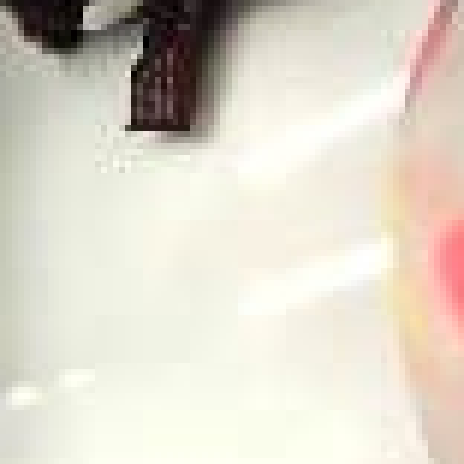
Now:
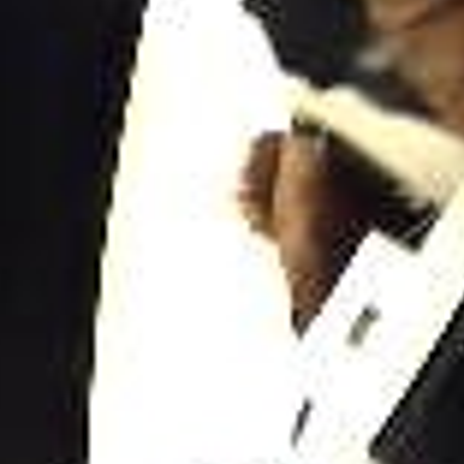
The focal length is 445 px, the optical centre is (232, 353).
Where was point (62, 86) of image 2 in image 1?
out of view
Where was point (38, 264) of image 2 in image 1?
out of view
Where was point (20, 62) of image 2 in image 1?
out of view
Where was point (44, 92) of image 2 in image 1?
out of view
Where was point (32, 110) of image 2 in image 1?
out of view
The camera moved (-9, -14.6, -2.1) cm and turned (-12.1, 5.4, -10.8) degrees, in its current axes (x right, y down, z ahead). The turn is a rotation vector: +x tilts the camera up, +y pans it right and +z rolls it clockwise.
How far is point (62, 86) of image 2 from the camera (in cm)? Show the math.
In image 1: out of view, so can't triangulate
Depth by eye ≈ 15.6 cm
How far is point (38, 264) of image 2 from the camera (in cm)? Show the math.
In image 1: out of view, so can't triangulate
Depth by eye ≈ 17.9 cm
